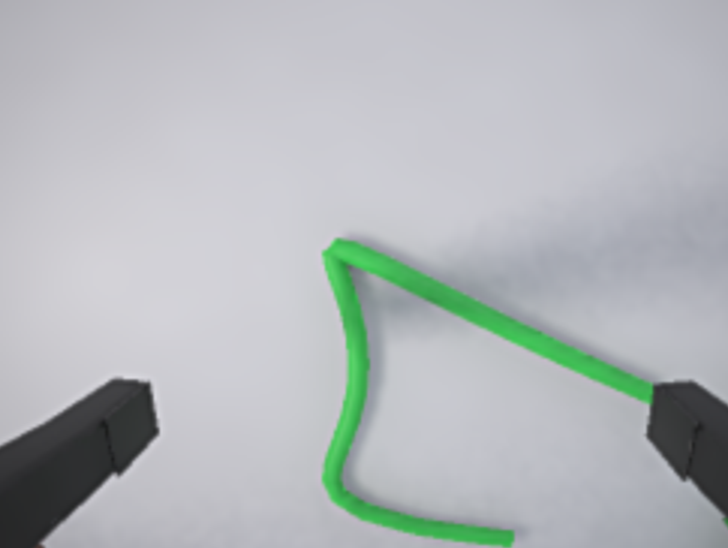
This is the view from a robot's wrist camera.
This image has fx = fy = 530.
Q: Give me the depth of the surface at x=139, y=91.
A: about 6.1 inches
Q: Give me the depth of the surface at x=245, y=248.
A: about 6.3 inches
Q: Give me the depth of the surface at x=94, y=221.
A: about 6.5 inches
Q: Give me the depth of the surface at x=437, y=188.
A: about 5.9 inches
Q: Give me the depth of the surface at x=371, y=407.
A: about 6.5 inches
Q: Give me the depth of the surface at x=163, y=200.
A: about 6.4 inches
